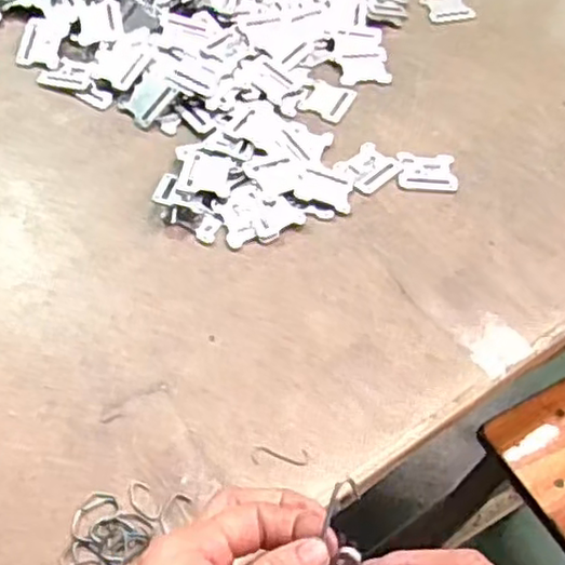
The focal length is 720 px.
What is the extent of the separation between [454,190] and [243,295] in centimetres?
21.7

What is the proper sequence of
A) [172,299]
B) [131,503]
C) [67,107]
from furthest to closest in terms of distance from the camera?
[67,107] → [172,299] → [131,503]

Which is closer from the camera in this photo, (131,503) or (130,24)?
(131,503)

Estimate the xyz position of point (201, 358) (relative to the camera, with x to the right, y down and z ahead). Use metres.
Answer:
(-0.059, 0.056, 0.526)

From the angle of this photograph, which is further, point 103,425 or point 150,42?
point 150,42

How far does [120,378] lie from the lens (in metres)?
0.511

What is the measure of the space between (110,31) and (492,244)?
0.419m

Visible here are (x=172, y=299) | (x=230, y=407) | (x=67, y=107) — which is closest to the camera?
(x=230, y=407)

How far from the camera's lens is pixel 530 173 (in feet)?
2.158

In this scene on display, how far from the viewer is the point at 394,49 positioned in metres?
0.745

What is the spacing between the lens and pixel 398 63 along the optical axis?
736mm

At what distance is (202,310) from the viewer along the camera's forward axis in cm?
55.0

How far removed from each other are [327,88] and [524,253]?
0.251 metres

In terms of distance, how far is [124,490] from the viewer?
462 millimetres

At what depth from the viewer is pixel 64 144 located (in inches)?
25.38

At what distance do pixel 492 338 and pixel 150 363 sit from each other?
25.8 centimetres

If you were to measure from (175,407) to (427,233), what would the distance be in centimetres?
25.9

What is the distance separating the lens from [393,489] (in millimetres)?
1339

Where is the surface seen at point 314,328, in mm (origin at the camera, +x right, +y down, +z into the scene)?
(24, 35, 545)

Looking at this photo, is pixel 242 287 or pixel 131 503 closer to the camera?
pixel 131 503

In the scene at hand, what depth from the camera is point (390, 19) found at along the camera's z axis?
2.540ft

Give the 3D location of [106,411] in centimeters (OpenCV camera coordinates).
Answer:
(-12.2, 8.9, 49.4)

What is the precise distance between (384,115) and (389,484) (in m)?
0.847
